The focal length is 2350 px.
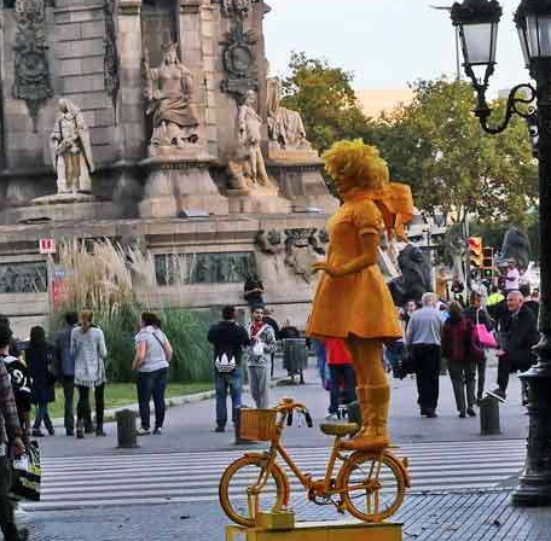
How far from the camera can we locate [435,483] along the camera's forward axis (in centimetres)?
2071

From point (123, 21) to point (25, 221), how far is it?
4739 mm

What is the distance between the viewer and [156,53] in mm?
49903

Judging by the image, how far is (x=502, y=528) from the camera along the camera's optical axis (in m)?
16.0

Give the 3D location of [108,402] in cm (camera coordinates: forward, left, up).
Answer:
(3637, 259, -204)

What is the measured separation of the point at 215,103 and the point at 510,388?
50.0 feet

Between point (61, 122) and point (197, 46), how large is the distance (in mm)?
3332

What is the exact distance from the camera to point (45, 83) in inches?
2009

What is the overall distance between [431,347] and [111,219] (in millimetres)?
18953

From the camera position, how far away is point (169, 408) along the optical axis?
3615 centimetres

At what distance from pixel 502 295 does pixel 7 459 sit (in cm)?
3726

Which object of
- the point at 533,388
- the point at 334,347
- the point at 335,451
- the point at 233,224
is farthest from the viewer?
the point at 233,224

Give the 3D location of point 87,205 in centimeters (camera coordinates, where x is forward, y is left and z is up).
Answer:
(4977, 397, 137)

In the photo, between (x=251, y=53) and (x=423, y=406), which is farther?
(x=251, y=53)

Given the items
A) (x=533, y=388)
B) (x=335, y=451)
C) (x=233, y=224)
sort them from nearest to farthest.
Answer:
(x=335, y=451), (x=533, y=388), (x=233, y=224)

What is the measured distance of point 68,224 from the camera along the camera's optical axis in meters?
49.1

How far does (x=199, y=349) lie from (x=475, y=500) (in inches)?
897

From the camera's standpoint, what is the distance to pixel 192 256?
49.0m

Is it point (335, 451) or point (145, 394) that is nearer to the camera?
point (335, 451)

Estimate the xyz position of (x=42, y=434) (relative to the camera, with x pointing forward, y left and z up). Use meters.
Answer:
(31.97, 3.16, -2.22)

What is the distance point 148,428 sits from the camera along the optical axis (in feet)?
101

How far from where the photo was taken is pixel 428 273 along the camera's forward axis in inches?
2364

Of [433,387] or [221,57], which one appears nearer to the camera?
[433,387]
